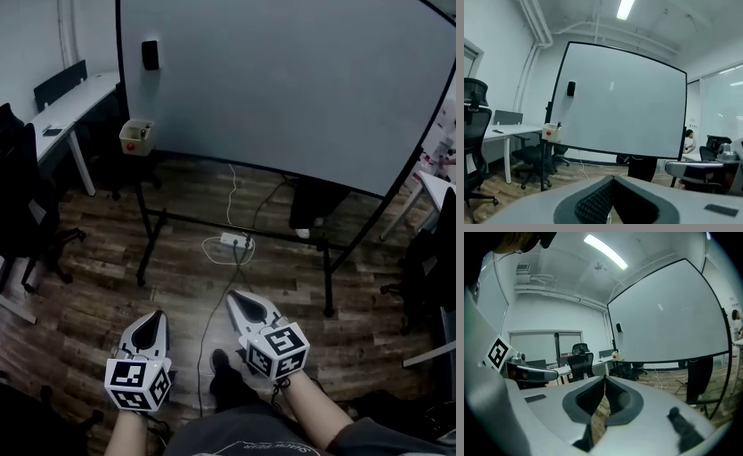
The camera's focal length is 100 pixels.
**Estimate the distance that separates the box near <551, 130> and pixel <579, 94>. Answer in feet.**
1.1 feet

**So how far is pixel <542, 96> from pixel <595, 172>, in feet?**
7.0 feet

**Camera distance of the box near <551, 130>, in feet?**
2.1 feet

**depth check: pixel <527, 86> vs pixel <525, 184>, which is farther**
Pixel <527, 86>

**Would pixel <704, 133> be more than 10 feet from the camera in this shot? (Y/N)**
N

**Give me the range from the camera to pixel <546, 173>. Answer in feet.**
5.2 feet

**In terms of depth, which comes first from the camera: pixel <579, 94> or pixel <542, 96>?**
Pixel <579, 94>

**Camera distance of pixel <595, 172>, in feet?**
6.8 feet

